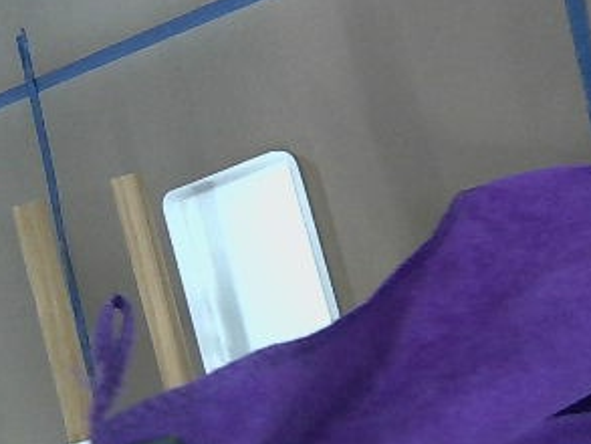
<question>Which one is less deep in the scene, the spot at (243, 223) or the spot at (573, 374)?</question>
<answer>spot at (573, 374)</answer>
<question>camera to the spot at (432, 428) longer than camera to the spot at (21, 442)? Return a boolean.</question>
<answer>false</answer>
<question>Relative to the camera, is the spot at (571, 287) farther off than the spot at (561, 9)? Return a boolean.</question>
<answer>false</answer>
